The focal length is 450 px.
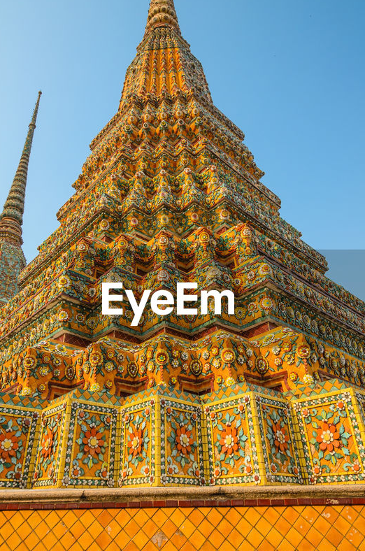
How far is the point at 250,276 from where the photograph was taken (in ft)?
17.9

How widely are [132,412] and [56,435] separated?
24.7 inches

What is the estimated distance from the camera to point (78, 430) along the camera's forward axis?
3.44 metres

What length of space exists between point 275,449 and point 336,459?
1.51 ft

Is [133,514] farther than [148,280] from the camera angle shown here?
No

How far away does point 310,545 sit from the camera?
2453mm

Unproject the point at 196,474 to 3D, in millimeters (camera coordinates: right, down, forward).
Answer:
(108, 1526, 3380)

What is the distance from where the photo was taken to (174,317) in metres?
5.12

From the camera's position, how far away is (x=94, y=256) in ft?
20.1

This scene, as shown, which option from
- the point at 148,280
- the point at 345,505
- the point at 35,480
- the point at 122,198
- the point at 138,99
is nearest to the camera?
the point at 345,505

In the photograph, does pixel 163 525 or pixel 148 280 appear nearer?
pixel 163 525

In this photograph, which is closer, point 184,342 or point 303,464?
point 303,464

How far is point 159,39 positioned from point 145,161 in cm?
783

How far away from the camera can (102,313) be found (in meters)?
5.25

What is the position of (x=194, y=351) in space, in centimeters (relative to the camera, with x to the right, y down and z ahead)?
(12, 77, 454)

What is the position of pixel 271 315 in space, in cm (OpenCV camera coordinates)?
(96, 43, 490)

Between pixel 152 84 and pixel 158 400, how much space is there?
10.3m

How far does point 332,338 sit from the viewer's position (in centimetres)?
610

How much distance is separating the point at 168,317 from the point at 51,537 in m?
2.78

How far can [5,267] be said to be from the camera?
1717 centimetres

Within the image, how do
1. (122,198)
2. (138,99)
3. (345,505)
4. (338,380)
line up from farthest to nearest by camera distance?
(138,99), (122,198), (338,380), (345,505)

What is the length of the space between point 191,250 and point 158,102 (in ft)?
19.9

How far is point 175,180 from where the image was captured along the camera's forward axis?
766 centimetres
